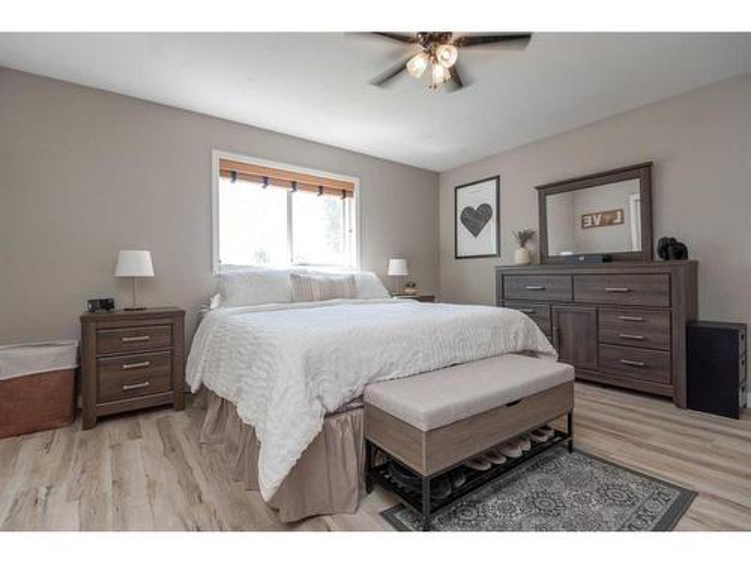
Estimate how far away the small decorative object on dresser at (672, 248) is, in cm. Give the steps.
Endpoints: (656, 249), (688, 249)
True size ≈ 24.8 cm
Size in pixels = 688 - 656 = 32 px
Focal length ≈ 360 px
Distance from the camera = focal length × true size / size in pixels = 360 × 24.8 / 32 = 279.0 cm
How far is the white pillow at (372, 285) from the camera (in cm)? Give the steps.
Endpoints: (356, 290), (388, 291)
True size ≈ 31.9 cm
Size in pixels = √((388 - 356)² + (291 - 290)²) = 32 px
Distance from the camera = focal length × true size / size in pixels = 360 × 31.9 / 32 = 358.9 cm
